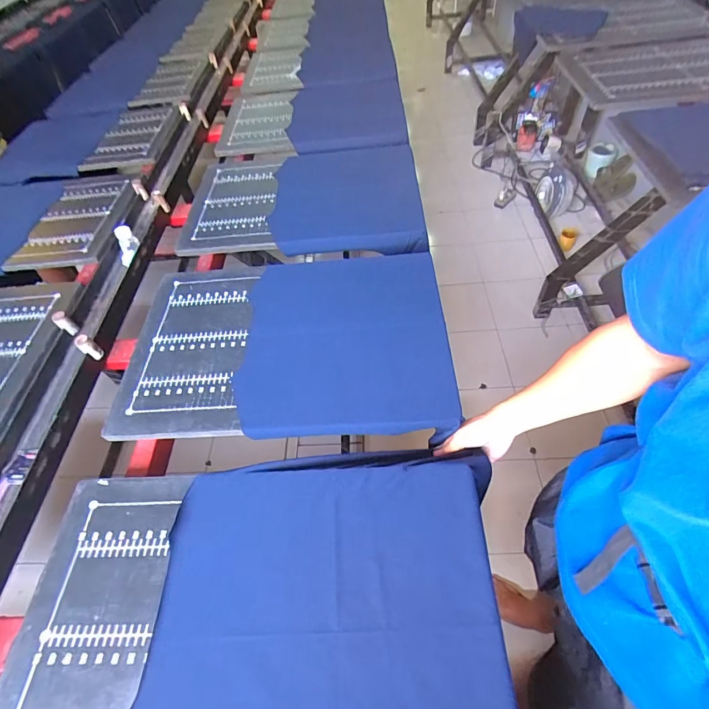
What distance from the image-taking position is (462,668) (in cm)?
44.7

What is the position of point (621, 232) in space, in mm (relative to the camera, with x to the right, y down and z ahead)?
(1002, -458, 1499)

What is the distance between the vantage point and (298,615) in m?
0.489

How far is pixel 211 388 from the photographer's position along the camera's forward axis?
0.713 metres

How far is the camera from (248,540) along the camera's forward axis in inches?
21.48

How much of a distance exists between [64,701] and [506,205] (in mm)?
2773

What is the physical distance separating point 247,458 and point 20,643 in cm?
56.3

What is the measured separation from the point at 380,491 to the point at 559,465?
117.7 cm

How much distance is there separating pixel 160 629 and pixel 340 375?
439 mm

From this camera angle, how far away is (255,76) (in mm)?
1793

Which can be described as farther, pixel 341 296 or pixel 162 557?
pixel 341 296

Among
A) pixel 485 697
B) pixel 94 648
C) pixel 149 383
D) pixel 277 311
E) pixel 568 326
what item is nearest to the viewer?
pixel 485 697

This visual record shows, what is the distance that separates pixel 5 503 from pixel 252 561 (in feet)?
1.354

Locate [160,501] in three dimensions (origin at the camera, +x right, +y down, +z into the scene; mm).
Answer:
(-291, 221, 590)

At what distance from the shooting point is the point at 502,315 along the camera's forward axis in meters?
1.949

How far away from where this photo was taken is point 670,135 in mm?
1068

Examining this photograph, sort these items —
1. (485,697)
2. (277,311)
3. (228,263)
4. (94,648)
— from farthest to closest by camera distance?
(228,263)
(277,311)
(94,648)
(485,697)

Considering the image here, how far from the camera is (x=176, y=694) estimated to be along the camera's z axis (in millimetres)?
451

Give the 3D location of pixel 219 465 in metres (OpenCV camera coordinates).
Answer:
(-0.345, 0.283, 1.005)

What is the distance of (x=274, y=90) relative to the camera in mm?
1705

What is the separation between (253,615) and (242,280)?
63.7 centimetres

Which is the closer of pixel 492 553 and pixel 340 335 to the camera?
pixel 340 335
